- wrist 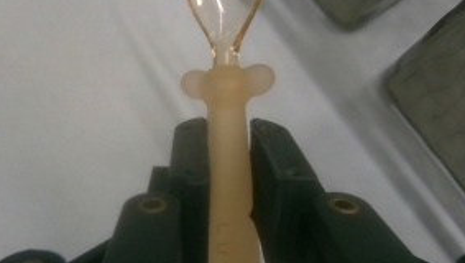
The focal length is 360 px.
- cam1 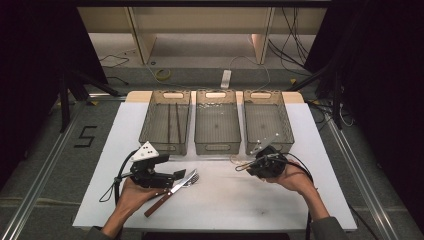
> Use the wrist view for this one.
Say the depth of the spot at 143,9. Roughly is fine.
~173 millimetres
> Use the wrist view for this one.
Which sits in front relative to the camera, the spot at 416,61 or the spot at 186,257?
the spot at 186,257
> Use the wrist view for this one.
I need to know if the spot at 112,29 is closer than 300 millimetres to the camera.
yes
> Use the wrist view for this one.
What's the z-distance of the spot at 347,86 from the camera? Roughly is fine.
~171 millimetres
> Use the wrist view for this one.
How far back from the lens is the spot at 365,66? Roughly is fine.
~174 millimetres
